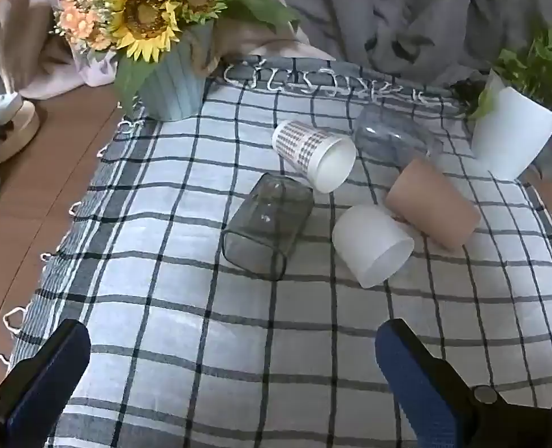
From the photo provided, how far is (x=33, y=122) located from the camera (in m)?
0.466

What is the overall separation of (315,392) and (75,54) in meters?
0.675

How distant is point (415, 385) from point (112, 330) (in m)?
0.287

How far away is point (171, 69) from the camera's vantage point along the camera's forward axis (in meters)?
0.427

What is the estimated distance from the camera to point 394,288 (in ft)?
1.142

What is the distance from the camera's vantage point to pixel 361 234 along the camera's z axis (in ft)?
1.053

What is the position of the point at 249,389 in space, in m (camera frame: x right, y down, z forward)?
(-0.019, 0.141, 0.271)

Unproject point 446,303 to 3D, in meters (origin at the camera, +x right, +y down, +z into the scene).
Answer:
(0.188, 0.085, 0.341)

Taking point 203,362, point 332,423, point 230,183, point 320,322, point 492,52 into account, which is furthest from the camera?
point 492,52

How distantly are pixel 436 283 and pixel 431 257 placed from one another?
3.6 centimetres

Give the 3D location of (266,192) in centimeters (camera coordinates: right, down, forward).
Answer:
(-1.2, -3.8, 42.0)

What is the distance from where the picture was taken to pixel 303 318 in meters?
0.320

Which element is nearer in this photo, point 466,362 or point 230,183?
point 466,362

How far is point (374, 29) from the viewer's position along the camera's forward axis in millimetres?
512

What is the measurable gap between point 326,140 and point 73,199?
1.067 feet

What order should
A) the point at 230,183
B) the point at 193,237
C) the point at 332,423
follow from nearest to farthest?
1. the point at 332,423
2. the point at 193,237
3. the point at 230,183

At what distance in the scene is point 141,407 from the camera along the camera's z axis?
24.9 centimetres

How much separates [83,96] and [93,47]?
29.6 cm

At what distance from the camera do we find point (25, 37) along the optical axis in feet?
1.597

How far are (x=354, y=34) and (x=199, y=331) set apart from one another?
520mm

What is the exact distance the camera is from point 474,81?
0.570 meters

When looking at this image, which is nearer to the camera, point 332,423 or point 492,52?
point 332,423

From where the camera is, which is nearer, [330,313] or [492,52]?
[330,313]
